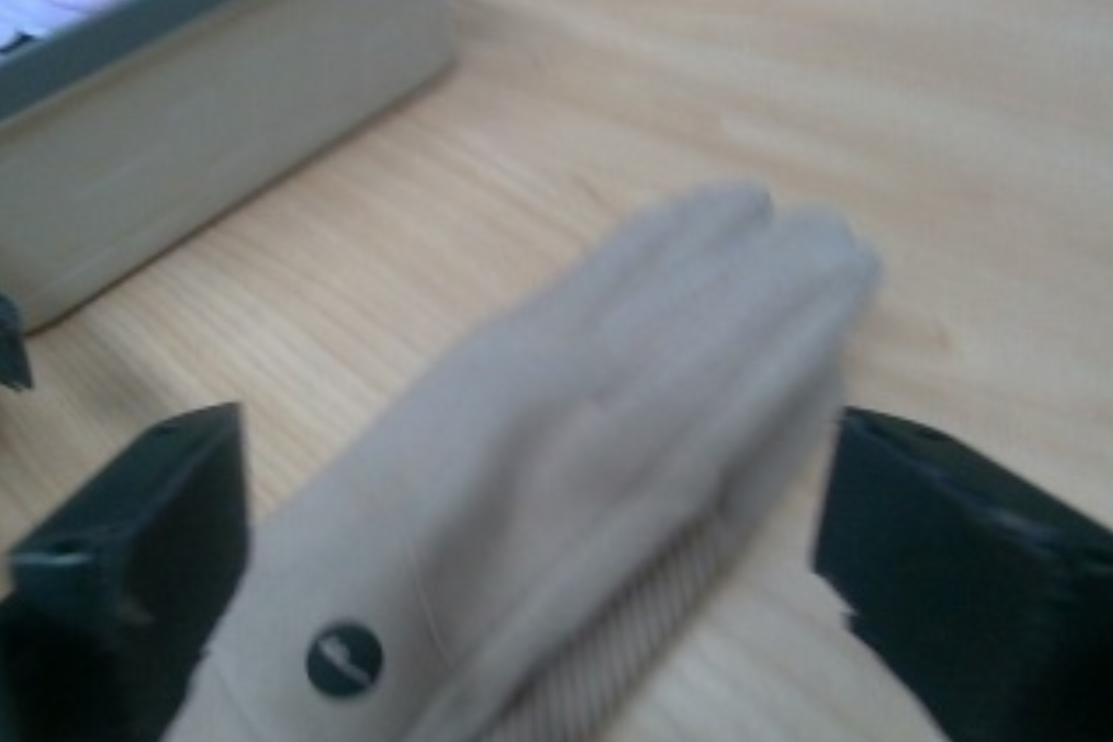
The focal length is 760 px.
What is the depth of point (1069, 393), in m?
0.195
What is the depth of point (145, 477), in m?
0.078
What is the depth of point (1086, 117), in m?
0.260
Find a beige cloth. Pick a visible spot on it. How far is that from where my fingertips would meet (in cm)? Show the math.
Where the fingertips would meet: pixel (517, 460), depth ≈ 11.2 cm
Beige cloth: pixel (533, 509), depth ≈ 17.5 cm
Ahead = object depth - fingertip depth = 17.5 - 11.2 = 6.3 cm
Right of the fingertips ≈ 0.9 cm
Down from the fingertips ≈ 1.5 cm
Distance = √(ahead² + right² + down²) = √(6.3² + 0.9² + 1.5²) = 6.5 cm
